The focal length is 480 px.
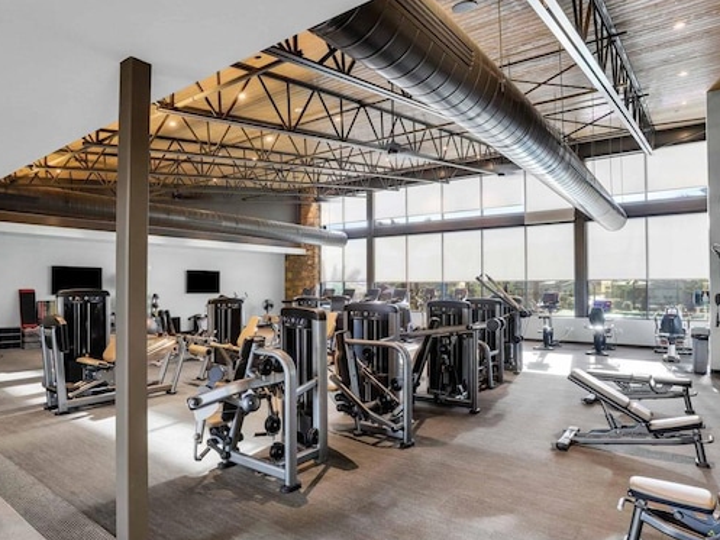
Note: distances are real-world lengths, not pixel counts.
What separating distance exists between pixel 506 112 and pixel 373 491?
11.2 feet

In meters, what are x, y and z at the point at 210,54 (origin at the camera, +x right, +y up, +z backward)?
(-0.78, 1.12, -2.48)

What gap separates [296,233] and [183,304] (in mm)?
3931

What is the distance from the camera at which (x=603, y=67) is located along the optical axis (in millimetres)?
5850

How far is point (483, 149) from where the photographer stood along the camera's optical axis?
1212 cm

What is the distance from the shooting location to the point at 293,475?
3418 mm

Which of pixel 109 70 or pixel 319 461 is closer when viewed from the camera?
pixel 109 70

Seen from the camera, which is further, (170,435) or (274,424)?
(170,435)

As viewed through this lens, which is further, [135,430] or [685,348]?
[685,348]

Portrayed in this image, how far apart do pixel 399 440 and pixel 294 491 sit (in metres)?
1.39

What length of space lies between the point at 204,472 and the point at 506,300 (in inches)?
231

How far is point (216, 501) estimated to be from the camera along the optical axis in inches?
126

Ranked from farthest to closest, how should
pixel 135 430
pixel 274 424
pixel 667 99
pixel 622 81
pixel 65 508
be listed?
pixel 667 99, pixel 622 81, pixel 274 424, pixel 65 508, pixel 135 430

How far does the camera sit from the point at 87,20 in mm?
2131

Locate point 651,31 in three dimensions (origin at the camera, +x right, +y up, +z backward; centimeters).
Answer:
(337, 278, -591)

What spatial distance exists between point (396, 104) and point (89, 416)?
666 cm

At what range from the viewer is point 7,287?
1064cm

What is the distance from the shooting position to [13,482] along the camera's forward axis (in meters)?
3.40

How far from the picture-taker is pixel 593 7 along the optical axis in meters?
4.97

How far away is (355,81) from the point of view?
532 centimetres

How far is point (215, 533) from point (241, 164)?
8846mm

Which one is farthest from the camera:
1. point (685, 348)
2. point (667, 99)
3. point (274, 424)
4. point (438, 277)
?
point (438, 277)

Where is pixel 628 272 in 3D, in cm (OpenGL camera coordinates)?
(616, -7, -1163)
